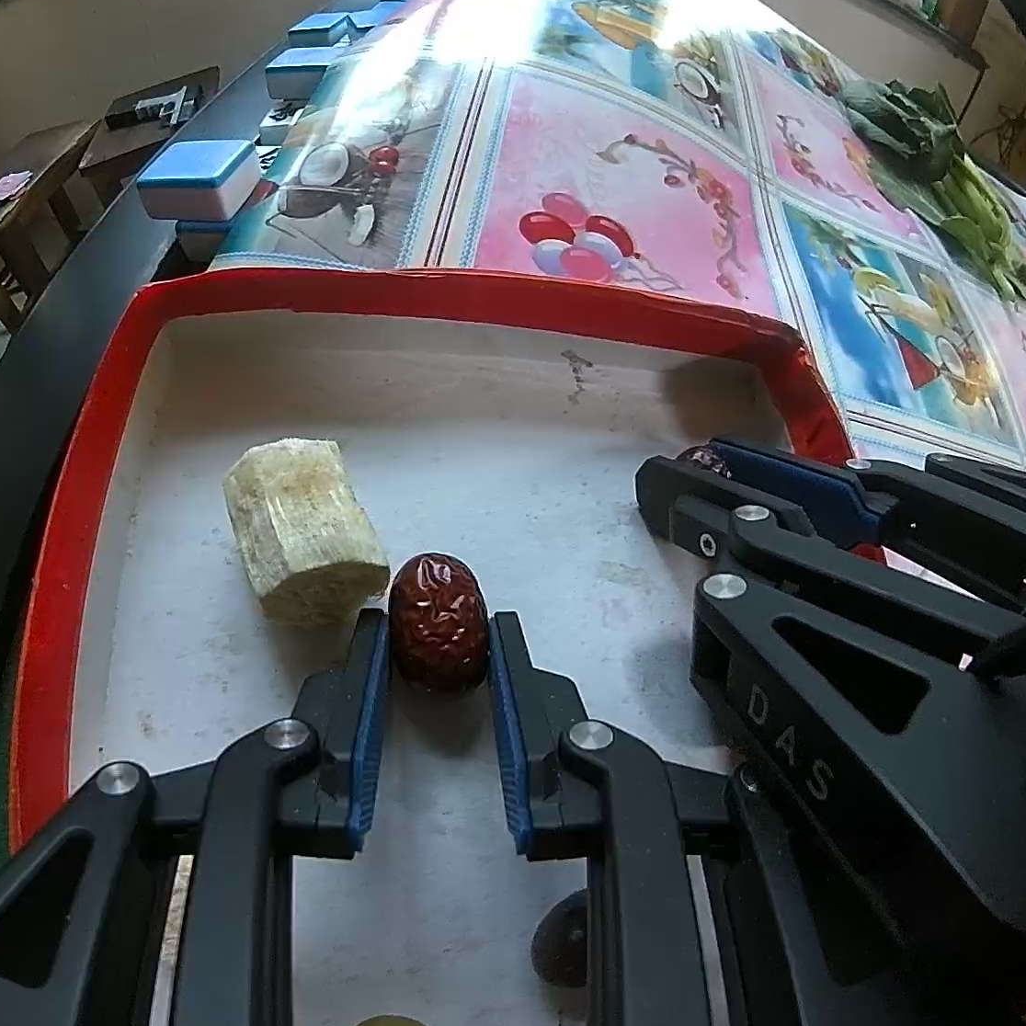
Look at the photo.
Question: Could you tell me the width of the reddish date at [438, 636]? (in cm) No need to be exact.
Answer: 2 cm

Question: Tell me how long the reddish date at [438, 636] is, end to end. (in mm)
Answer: 30 mm

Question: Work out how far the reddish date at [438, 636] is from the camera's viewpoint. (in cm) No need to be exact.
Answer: 11 cm

